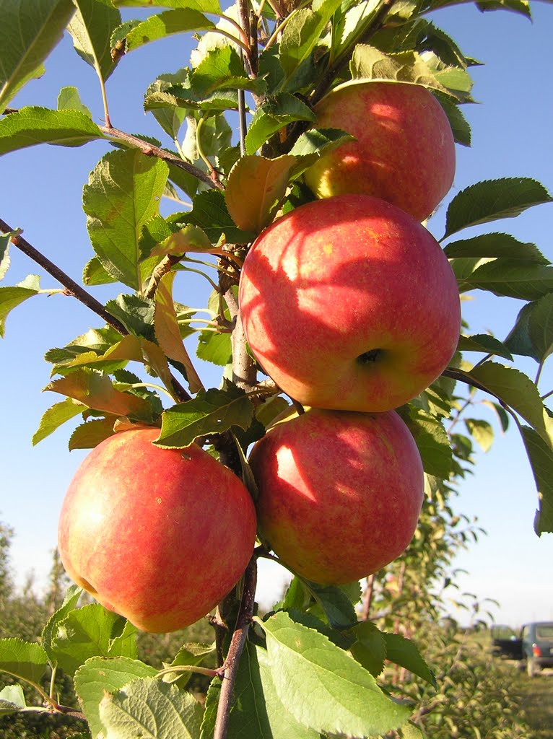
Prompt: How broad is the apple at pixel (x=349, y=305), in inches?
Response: Best guess: 3.1 in.

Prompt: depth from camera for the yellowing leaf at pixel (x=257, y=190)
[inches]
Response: That's 14.9 in.

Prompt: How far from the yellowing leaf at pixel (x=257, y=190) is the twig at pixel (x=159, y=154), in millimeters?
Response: roughly 51 mm

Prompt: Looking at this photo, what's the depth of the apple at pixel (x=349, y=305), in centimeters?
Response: Somewhere near 35.8 cm.

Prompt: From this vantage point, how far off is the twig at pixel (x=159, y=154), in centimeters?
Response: 40.3 cm from the camera.

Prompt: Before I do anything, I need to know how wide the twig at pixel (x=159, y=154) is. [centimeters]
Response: Approximately 0.3 cm.

